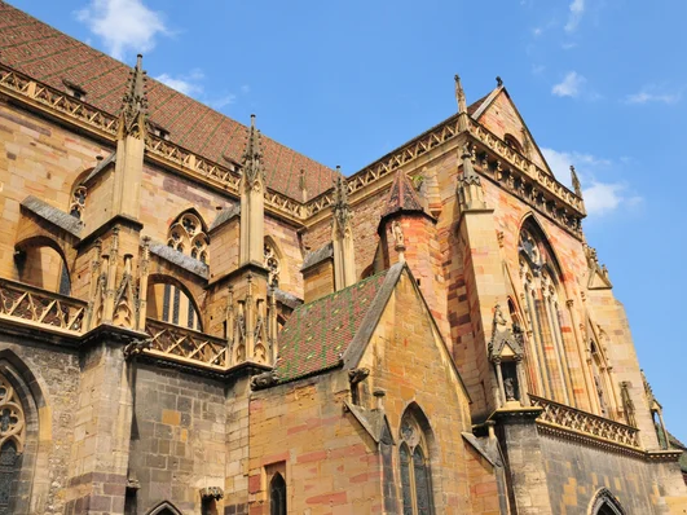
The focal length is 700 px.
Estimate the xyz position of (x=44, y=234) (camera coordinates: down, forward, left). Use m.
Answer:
(-0.45, 13.93, 5.97)

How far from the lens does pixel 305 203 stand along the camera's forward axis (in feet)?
74.9

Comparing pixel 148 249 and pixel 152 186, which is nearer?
pixel 148 249

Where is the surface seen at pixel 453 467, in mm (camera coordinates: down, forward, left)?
(3630, 12129, -1898)

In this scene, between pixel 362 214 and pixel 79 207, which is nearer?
pixel 79 207

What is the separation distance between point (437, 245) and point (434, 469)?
23.3 ft

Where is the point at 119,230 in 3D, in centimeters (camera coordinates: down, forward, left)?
(-45, 1190, 382)

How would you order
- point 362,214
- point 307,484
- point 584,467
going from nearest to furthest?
point 307,484 → point 584,467 → point 362,214

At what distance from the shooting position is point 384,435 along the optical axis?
10142 mm

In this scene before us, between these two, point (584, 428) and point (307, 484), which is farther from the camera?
point (584, 428)

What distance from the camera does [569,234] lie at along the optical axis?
71.9 ft

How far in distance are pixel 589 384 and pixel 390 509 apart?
11491mm

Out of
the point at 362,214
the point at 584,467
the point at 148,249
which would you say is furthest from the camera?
the point at 362,214

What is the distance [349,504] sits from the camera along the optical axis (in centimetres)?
1006

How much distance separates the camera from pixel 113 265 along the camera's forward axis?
1154 cm

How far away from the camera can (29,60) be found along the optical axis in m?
19.1

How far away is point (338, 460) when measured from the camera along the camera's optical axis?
1050 cm

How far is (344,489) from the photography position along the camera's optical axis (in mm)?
10220

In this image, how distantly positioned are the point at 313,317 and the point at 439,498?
4.24 meters

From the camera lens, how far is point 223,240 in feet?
50.1

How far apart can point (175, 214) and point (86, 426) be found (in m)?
9.12

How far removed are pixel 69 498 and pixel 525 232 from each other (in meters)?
14.2

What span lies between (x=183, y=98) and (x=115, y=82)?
412 centimetres
